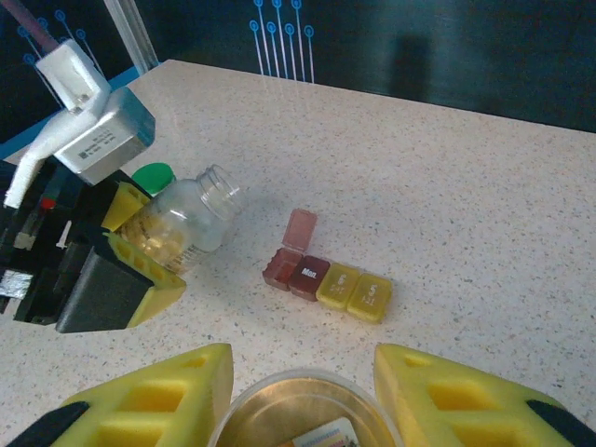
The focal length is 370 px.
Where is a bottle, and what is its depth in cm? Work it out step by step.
Location: (184, 223)
Edge pixels: (148, 254), (234, 181)
Span in the image = sqrt((234 - 148)^2 + (254 - 181)^2) = 113 px
Physical span: about 6.9 cm
Distance from the camera = focal length * physical span / span in the image = 370 * 6.9 / 113 = 22.6 cm
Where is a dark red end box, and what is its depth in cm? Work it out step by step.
Location: (307, 277)
Edge pixels: (300, 296), (315, 257)
Span in the image = sqrt((315 - 300)^2 + (296 - 257)^2) = 42 px
Physical span: about 4.0 cm
Distance from the camera = focal length * physical span / span in the image = 370 * 4.0 / 42 = 35.2 cm
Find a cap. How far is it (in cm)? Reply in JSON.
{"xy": [154, 176], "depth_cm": 33.0}
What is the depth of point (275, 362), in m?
0.309
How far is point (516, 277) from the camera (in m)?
0.332
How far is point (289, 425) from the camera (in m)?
0.076
